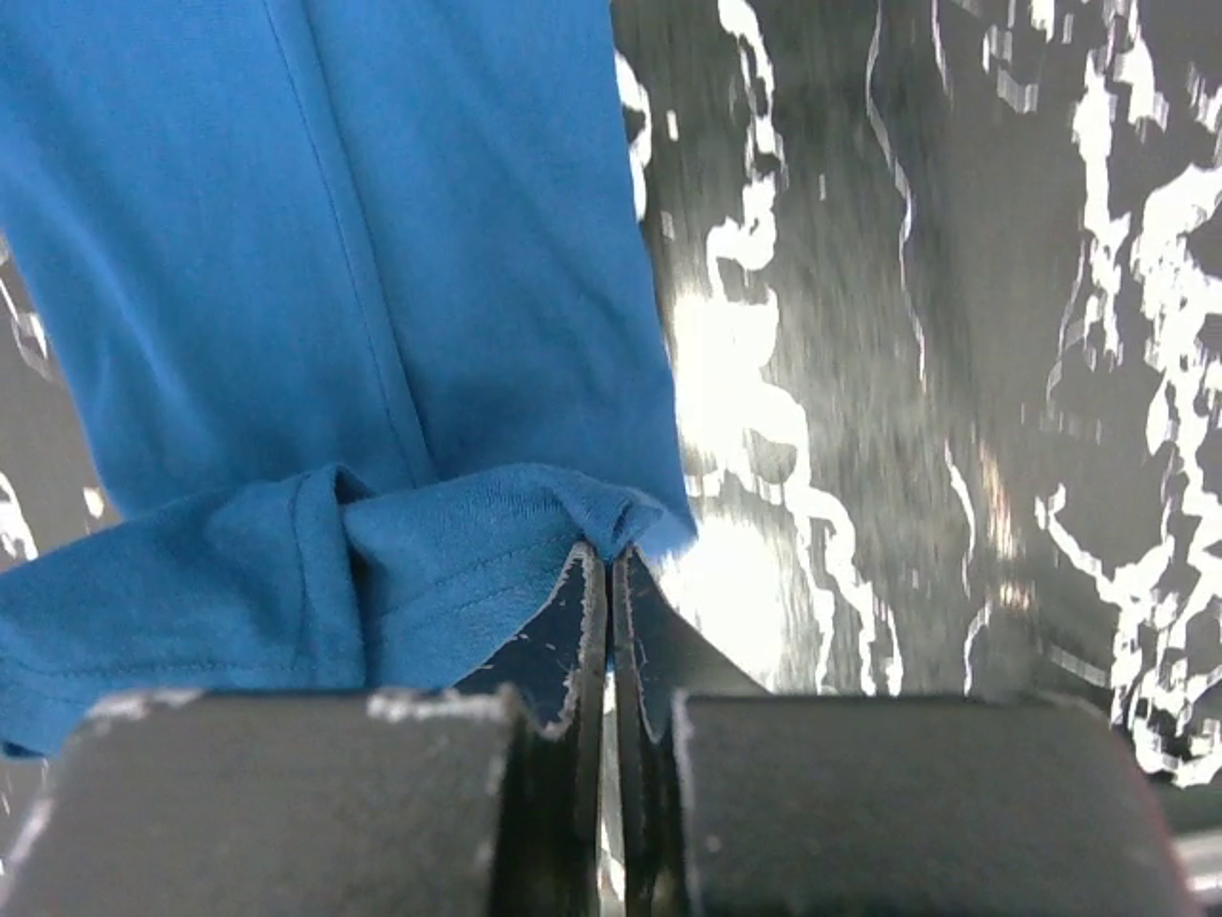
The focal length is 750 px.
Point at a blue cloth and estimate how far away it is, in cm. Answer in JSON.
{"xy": [325, 237], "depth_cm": 23.1}
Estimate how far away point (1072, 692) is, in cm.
26.9
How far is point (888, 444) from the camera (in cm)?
24.9
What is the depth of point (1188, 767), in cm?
27.5
